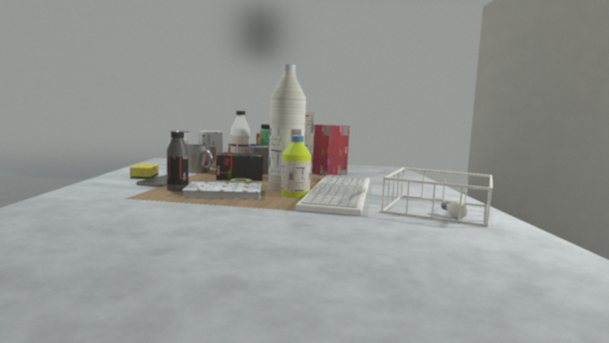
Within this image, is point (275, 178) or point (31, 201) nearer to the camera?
point (31, 201)

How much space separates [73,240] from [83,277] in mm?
151

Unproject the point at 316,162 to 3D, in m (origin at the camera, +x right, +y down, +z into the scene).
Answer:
(0.039, -0.030, 1.349)

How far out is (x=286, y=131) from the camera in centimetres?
100.1

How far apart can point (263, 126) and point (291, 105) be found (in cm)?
40.7

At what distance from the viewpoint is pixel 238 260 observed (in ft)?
1.769

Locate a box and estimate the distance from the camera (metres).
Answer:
(330, 150), 1.312 metres

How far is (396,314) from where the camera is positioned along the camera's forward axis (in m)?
0.409

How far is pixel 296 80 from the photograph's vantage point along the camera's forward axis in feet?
3.330

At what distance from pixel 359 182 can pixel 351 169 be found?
39.4 centimetres

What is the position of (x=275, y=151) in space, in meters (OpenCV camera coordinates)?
(-0.071, -0.049, 1.016)

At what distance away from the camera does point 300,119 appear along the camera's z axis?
101.1 centimetres

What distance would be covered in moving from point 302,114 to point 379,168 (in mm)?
654

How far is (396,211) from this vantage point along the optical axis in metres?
0.830

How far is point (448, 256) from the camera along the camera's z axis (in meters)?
0.587

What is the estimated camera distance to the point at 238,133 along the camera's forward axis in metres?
1.323

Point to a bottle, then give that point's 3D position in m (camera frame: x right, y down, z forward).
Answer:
(284,122), at (-0.048, -0.119, 0.999)

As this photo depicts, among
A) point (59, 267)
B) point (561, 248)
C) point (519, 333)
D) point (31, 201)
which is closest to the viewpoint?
point (519, 333)

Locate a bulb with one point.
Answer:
[455, 208]

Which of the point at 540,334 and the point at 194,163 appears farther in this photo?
the point at 194,163
